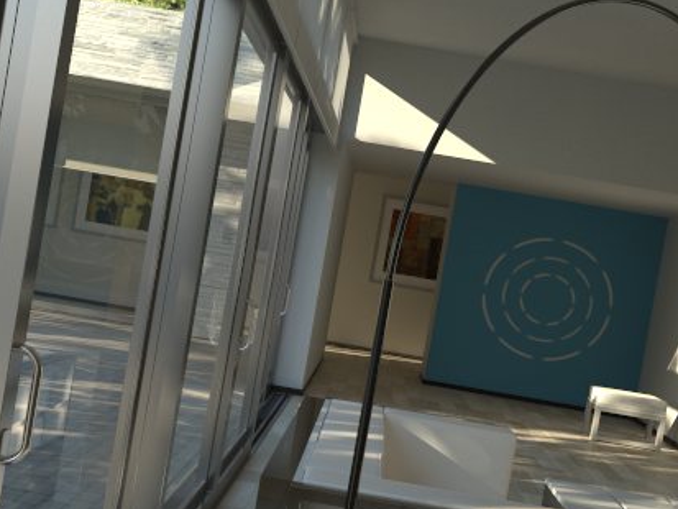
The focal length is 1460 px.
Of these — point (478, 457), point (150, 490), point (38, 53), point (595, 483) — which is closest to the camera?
point (38, 53)

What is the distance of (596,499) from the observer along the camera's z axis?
6.79 m

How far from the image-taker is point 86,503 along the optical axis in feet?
13.2

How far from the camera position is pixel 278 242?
8.31 m

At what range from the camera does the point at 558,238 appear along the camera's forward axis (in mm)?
15619

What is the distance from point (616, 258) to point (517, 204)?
1.20 metres

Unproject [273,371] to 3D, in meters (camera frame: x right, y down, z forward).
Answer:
(-0.55, 0.99, 12.26)

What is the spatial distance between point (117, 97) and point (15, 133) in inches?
33.1

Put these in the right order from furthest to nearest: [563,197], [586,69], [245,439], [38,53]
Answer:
[563,197], [586,69], [245,439], [38,53]

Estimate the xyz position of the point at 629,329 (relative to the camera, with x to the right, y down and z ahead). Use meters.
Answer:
(3.12, 0.80, 15.59)

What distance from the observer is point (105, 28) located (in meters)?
3.29

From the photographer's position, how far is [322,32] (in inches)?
321

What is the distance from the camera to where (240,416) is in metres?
7.80

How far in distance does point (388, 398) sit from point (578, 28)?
4503mm

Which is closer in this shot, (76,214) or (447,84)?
(76,214)

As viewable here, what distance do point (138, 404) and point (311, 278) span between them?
25.2 ft

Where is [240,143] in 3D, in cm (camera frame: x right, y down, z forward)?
(-38, -42, 558)

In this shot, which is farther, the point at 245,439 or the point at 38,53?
the point at 245,439

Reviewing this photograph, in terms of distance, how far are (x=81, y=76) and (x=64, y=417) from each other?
89cm

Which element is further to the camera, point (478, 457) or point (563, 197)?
point (563, 197)

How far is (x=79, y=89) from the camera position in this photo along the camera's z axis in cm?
312

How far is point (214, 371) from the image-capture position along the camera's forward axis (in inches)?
237

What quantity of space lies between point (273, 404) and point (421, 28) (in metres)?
3.14
